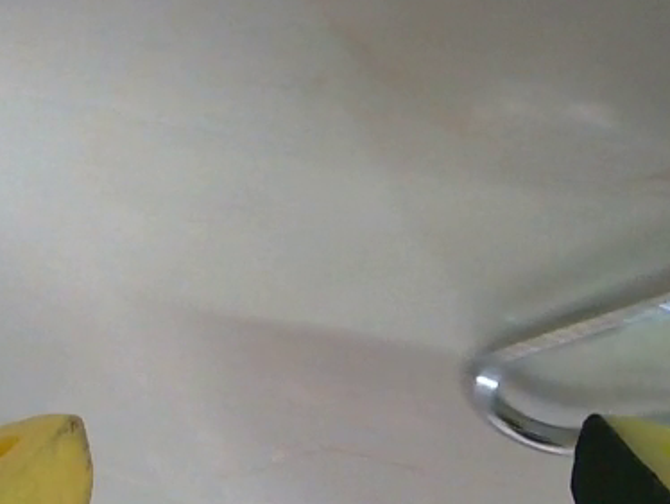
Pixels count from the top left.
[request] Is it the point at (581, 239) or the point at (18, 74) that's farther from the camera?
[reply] point at (18, 74)
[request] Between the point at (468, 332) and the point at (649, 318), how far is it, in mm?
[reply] 26
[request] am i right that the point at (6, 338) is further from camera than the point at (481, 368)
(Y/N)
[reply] Y
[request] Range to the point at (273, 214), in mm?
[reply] 107
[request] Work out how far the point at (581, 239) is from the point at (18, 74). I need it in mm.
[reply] 88
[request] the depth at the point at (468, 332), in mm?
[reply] 107
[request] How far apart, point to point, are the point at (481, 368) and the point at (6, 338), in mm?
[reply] 124
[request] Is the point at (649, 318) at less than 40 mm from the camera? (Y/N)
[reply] N
